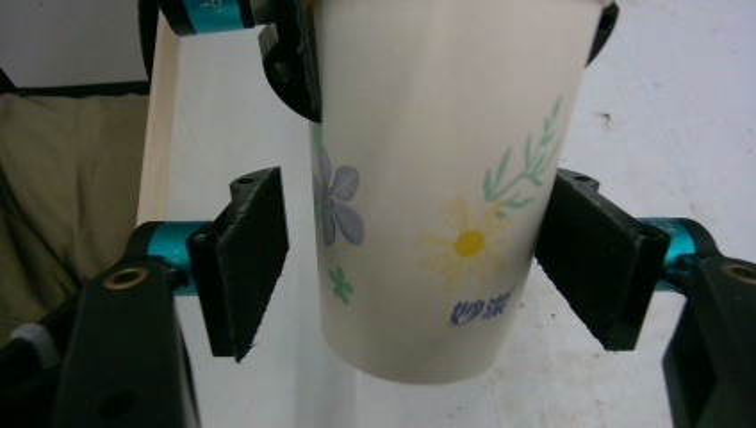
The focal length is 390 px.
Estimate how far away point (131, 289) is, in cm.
5.7
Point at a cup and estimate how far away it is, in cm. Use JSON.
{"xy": [450, 74], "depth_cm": 5.6}
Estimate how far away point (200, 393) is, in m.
0.154
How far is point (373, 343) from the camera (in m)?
0.080
